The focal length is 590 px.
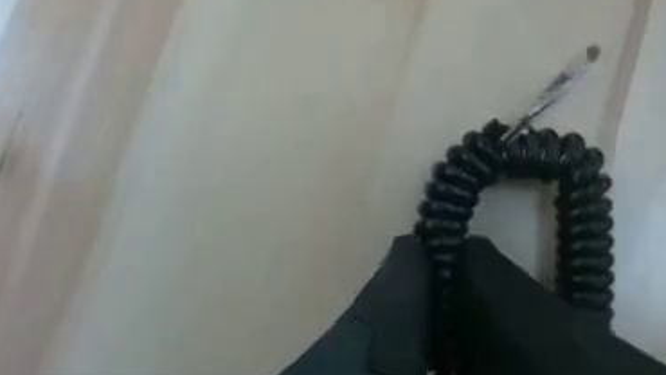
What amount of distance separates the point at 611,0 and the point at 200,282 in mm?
96

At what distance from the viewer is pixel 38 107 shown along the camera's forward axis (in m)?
0.127

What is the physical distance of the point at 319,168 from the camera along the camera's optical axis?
114 millimetres

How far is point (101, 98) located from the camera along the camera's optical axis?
12.4cm

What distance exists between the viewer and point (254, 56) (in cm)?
11.9

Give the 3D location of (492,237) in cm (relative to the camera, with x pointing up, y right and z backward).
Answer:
(-0.9, 3.0, -10.7)

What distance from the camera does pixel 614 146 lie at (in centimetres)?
10.4

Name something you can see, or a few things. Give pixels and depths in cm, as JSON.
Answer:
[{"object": "black spring keychain", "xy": [521, 201], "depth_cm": 10.6}]

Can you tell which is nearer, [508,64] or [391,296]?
[391,296]

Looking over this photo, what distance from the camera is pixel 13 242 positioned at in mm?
124

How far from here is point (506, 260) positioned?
9.4cm

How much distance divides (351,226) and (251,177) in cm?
2.2

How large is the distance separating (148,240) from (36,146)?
0.105 ft

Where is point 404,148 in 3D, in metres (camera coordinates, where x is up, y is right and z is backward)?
(0.007, 0.014, -0.111)

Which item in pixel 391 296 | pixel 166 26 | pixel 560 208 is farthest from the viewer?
pixel 166 26

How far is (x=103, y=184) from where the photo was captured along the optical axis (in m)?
0.122
